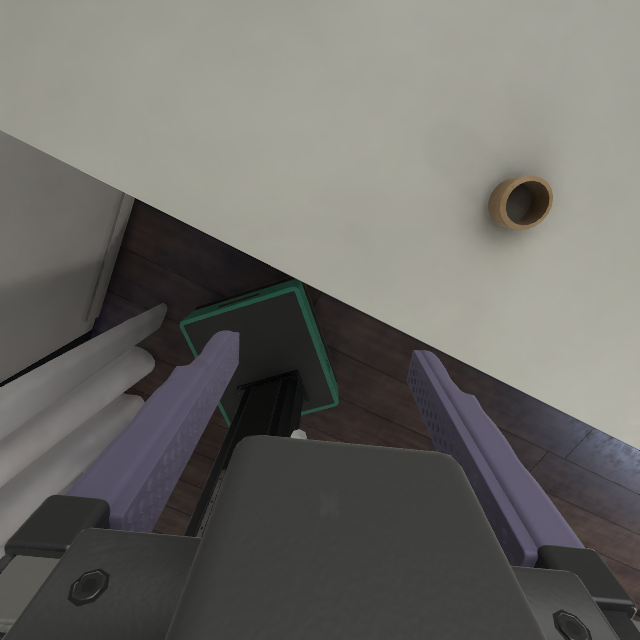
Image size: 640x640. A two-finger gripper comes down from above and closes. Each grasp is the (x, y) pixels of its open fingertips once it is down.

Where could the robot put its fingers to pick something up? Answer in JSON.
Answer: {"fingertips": [[505, 240], [523, 164]]}

